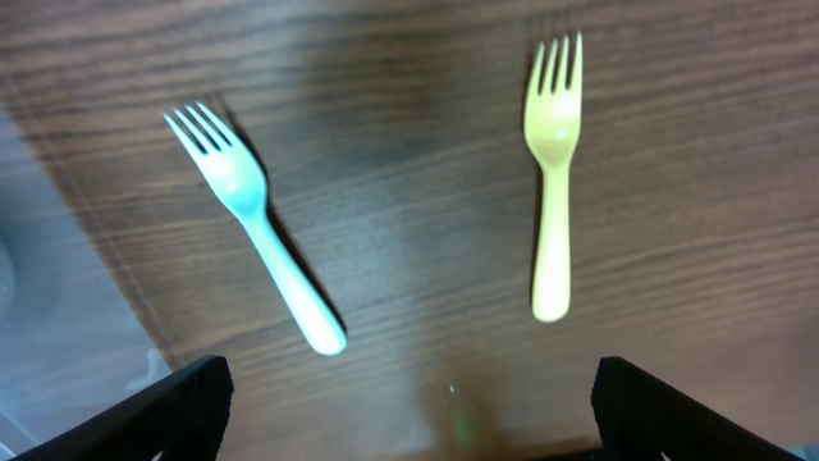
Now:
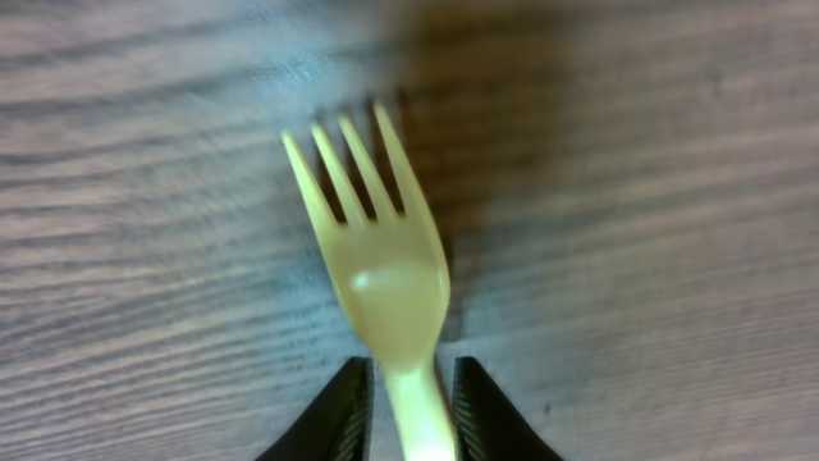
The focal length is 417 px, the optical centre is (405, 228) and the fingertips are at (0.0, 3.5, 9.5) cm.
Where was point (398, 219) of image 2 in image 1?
[565, 91]
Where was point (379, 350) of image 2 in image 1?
[548, 159]
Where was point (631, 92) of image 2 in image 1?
[673, 32]
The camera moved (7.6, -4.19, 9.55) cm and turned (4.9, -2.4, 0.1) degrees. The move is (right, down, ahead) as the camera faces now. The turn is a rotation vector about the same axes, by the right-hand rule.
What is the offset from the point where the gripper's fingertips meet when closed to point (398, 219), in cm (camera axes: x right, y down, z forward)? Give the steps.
Match in image 1: (565, 91)
Lens distortion: small
Without the rotation = (565, 91) rotated by (-4.9, 2.4, -0.1) degrees = (581, 127)
Parallax in x = 581 - 398 = 183 px
Pixels from centre = 581 - 405 = 176 px
Depth = (focal length * move right - pixels from centre * move ahead) / parallax = (417 * 7.6 - 176 * 9.55) / 183 = (3169.2 - 1680.8) / 183 = 1488.4 / 183 = 8.1 cm
Right of the camera = (x - centre x) * depth / focal length = (398 - 405) * 8.1 / 417 = -0.1 cm
Down from the camera = (y - centre y) * depth / focal length = (219 - 228) * 8.1 / 417 = -0.2 cm
Offset = (right, down, depth) - fingertips = (-0.1, -0.2, 8.1) - (0.0, 3.5, 9.5) = (-0.1, -3.7, -1.4) cm
Between the fingers? no
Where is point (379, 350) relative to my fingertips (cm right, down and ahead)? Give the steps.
Match in image 1: (548, 159)
Lens distortion: small
Without the rotation = (548, 159) rotated by (-4.9, 2.4, -0.1) degrees = (566, 194)
Parallax in x = 566 - 379 = 187 px
Pixels from centre = 566 - 405 = 161 px
Depth = (focal length * move right - pixels from centre * move ahead) / parallax = (417 * 7.6 - 161 * 9.55) / 187 = (3169.2 - 1537.55) / 187 = 1631.65 / 187 = 8.7 cm
Right of the camera = (x - centre x) * depth / focal length = (379 - 405) * 8.7 / 417 = -0.5 cm
Down from the camera = (y - centre y) * depth / focal length = (350 - 228) * 8.7 / 417 = 2.5 cm
Offset = (right, down, depth) - fingertips = (-0.5, 2.5, 8.7) - (0.0, 3.5, 9.5) = (-0.5, -1.0, -0.8) cm
Between the fingers? maybe
